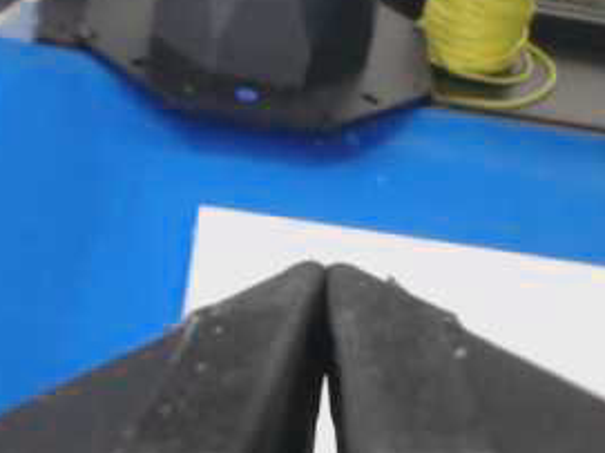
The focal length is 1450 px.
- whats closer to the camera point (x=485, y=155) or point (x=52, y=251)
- Point (x=52, y=251)
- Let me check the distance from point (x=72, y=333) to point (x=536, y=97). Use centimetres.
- Approx. 32.1 centimetres
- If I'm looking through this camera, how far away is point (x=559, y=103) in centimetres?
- Approx. 72.8 centimetres
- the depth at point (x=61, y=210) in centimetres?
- Approx. 55.7 centimetres
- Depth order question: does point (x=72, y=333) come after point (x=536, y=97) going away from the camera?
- Nope
